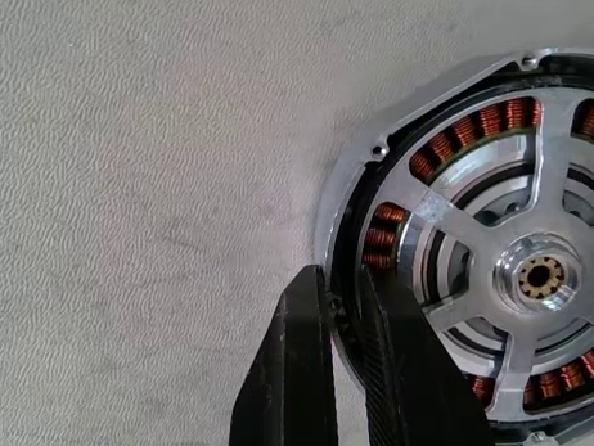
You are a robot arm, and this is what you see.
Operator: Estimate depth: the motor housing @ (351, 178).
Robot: 9.9 cm.
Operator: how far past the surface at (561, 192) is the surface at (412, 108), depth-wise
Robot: 2.3 cm.
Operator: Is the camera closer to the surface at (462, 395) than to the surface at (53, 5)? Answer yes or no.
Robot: Yes.
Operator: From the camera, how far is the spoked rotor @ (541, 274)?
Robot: 10.2 cm.
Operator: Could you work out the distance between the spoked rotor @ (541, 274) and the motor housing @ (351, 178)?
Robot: 4.3 cm.
